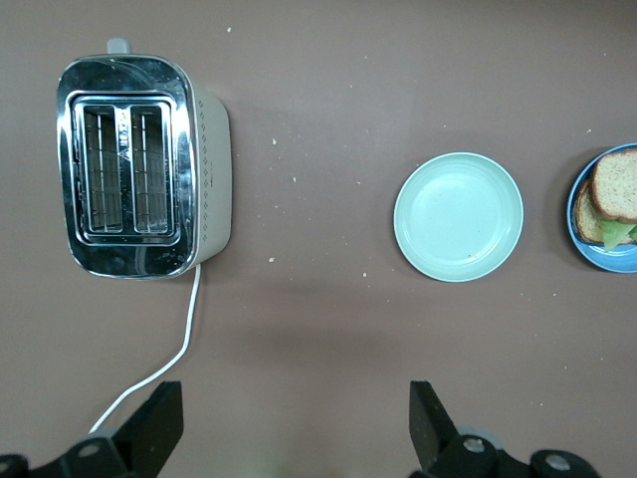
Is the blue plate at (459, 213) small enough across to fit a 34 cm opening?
Yes
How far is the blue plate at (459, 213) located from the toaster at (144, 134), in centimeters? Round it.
45 cm
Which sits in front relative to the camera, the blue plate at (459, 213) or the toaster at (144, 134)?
The toaster
